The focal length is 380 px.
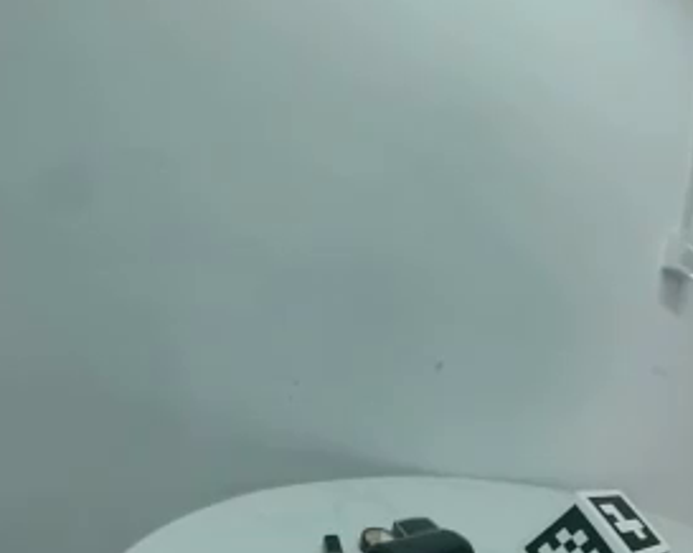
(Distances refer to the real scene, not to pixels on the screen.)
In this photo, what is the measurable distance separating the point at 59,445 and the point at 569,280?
988 millimetres

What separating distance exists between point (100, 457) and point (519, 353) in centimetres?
79.0

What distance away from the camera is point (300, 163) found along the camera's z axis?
2.028ft

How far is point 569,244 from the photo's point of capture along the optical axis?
2.312ft

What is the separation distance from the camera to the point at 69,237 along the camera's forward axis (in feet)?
1.81

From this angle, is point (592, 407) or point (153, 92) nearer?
point (153, 92)

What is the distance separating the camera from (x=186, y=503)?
0.56m

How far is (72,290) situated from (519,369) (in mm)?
790

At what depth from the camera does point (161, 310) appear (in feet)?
1.89

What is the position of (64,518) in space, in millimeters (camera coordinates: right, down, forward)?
(-545, 402, 523)

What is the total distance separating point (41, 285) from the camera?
21.24 inches

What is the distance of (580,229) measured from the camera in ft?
2.33

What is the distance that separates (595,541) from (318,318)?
0.49 metres

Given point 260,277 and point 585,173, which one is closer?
point 260,277

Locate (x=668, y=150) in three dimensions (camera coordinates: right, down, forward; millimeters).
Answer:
(702, -342, 757)

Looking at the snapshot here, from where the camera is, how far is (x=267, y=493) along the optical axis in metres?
0.51

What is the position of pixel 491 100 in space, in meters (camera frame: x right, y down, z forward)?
(0.243, -0.320, 0.677)

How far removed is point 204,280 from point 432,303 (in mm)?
370

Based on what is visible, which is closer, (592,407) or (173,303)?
(173,303)

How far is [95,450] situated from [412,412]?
1.869 ft

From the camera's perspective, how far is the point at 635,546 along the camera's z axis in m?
0.17
